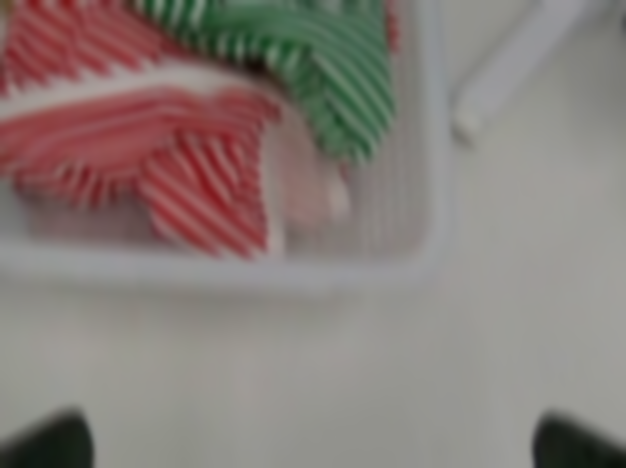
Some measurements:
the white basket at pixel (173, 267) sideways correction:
left: 7cm
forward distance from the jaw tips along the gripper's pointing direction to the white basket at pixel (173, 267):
16cm
